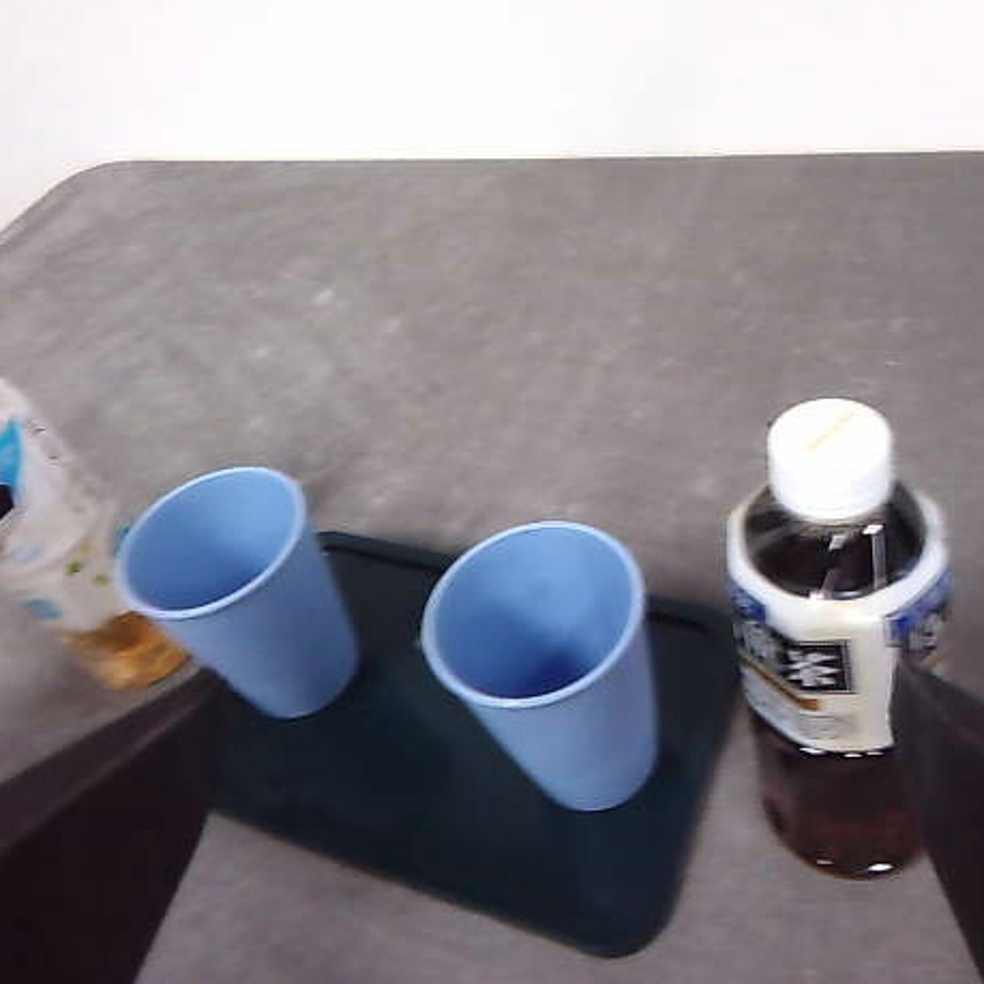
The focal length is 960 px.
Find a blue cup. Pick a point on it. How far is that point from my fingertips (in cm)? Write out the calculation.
Where the fingertips would meet: at (567, 698), depth: about 12.3 cm
Blue cup: at (221, 564), depth: about 45.8 cm
Ahead = object depth - fingertip depth = 45.8 - 12.3 = 33.5 cm
Right of the fingertips: about -16.1 cm
Down from the fingertips: about 1.7 cm
Total distance = sqrt(ahead^2 + right^2 + down^2) = sqrt(33.5^2 + (-16.1)^2 + 1.7^2) = 37.2 cm
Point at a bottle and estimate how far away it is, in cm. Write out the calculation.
Location: (839, 577)
Opposite edges: (740, 652), (942, 624)
Size in the image = sqrt((942 - 740)^2 + (652 - 624)^2) = 204 px
Actual size: about 5.8 cm
Depth = focal length * actual size / size in the image = 960 * 5.8 / 204 = 27.3 cm
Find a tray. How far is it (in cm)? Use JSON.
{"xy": [386, 781], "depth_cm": 43.4}
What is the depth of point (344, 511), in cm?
56.6
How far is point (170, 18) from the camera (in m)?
0.83
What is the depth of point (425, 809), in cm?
42.1
